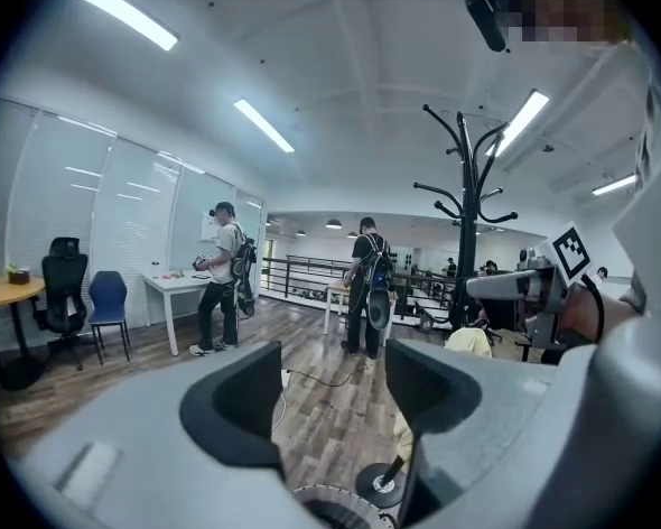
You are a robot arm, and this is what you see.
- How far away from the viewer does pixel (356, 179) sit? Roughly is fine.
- 3.2 metres.
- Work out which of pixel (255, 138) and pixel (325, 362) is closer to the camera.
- Pixel (325, 362).
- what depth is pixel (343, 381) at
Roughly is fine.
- 1.4 metres.
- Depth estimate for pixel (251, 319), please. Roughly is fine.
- 2.6 metres.
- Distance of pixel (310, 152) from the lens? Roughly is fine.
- 3.3 metres.
